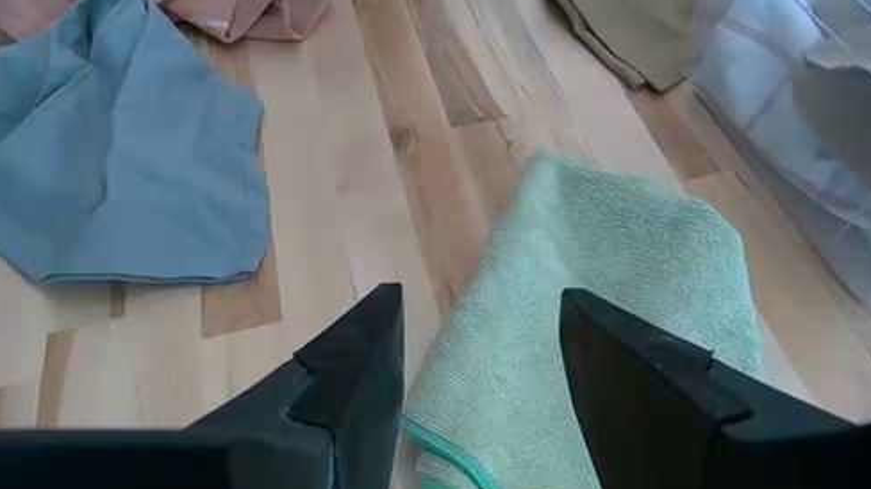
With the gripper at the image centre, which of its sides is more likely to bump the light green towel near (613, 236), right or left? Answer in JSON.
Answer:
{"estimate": "right"}
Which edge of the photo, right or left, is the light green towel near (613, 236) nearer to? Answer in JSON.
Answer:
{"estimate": "right"}
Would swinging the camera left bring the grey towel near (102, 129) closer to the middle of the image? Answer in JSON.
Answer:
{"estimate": "yes"}
